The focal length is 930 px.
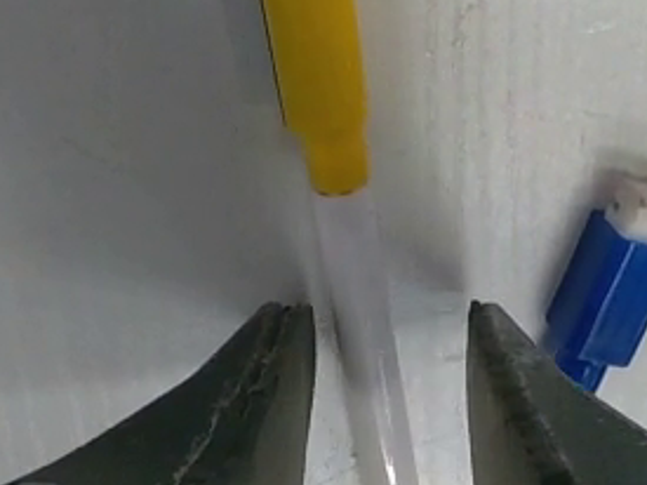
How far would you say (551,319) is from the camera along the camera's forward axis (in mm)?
158

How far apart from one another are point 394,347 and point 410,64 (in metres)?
0.050

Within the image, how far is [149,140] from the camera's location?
138 millimetres

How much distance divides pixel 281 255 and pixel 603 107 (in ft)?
0.186

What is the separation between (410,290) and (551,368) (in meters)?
0.047

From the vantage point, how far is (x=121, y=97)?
13.5 centimetres

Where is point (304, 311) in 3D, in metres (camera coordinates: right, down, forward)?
(-0.003, 0.011, 0.144)

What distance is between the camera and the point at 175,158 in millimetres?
140

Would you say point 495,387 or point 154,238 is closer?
point 495,387

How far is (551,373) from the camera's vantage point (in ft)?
0.356

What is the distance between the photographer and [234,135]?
5.48 inches

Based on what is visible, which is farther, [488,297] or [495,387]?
[488,297]

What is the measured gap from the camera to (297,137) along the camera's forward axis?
0.134 metres

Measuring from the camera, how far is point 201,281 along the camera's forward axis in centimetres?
15.0

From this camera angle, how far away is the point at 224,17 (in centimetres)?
13.1

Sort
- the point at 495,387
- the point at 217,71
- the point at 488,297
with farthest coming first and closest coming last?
the point at 488,297 → the point at 217,71 → the point at 495,387

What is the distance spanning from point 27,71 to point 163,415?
0.196 feet

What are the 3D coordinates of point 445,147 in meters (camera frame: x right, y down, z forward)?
(0.019, -0.015, 0.144)

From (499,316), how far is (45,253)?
7.0 cm

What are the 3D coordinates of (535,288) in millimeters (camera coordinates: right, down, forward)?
(37, 8, 158)

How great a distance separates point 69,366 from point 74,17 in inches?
2.26

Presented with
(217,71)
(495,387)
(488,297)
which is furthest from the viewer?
(488,297)
